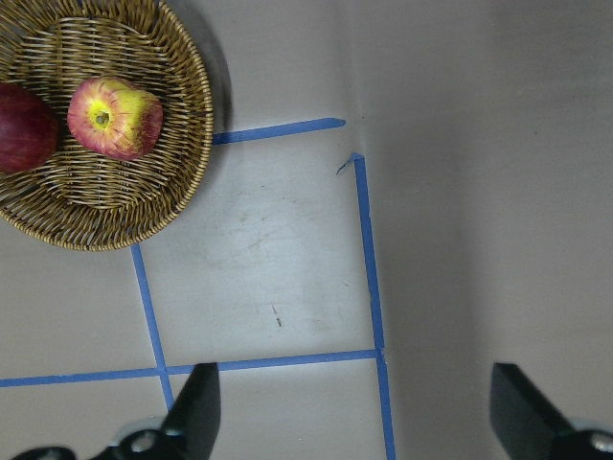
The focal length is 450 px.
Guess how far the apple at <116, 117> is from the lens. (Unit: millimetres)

roughly 359 mm

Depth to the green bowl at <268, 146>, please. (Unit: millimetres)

I can't answer that: there isn't a green bowl in the photo.

